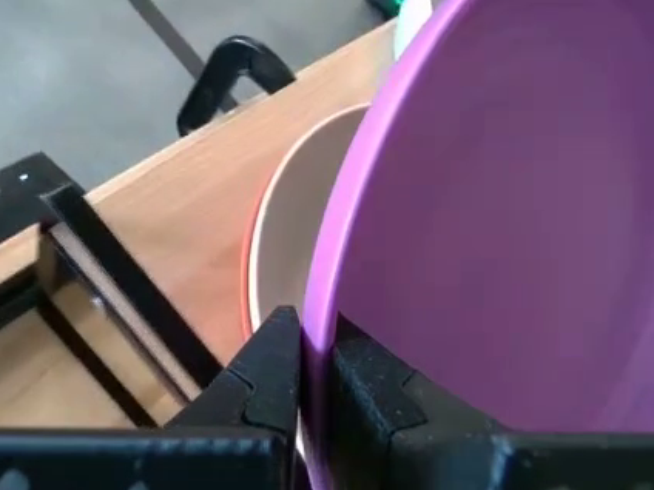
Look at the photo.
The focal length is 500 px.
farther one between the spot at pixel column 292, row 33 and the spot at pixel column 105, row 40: The spot at pixel column 292, row 33.
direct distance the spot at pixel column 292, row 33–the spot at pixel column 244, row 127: 181.6 centimeters.
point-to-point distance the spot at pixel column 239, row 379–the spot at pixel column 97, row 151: 137.7 centimeters.
